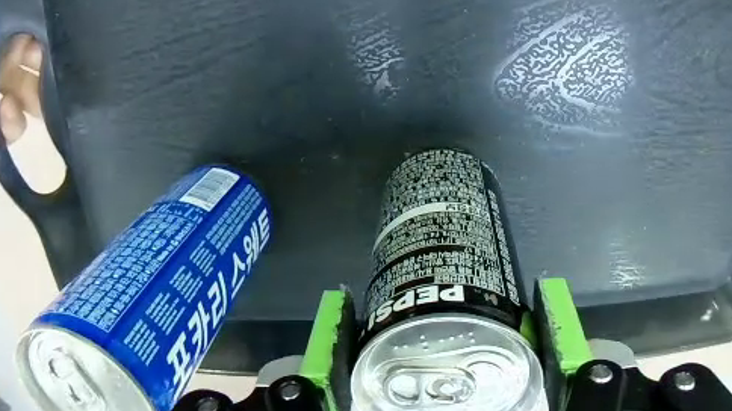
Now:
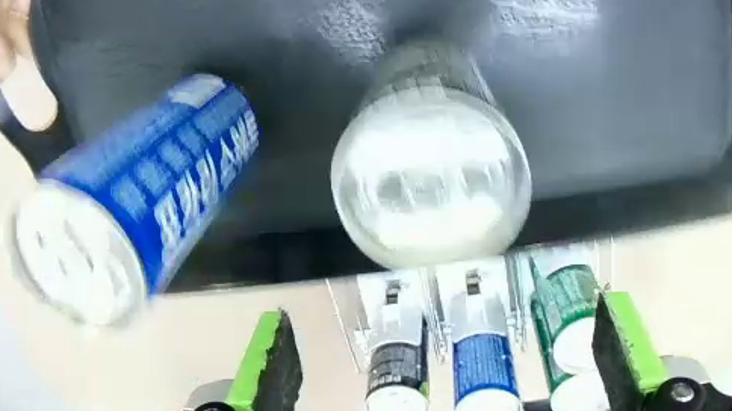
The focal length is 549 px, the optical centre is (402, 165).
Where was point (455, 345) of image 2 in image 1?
hidden
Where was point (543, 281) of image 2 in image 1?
hidden
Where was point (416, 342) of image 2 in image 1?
hidden
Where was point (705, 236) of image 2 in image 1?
hidden
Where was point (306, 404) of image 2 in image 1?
hidden
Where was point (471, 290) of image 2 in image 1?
hidden
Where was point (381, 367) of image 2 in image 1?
hidden
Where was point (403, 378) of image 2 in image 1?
hidden
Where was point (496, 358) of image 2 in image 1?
hidden
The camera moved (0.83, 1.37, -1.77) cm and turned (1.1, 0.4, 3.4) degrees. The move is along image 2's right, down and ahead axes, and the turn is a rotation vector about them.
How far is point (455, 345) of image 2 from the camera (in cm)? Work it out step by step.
In image 1: hidden, so can't triangulate
Depth ≈ 44.2 cm
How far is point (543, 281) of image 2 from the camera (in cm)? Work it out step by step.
In image 1: hidden, so can't triangulate
Depth ≈ 41.9 cm
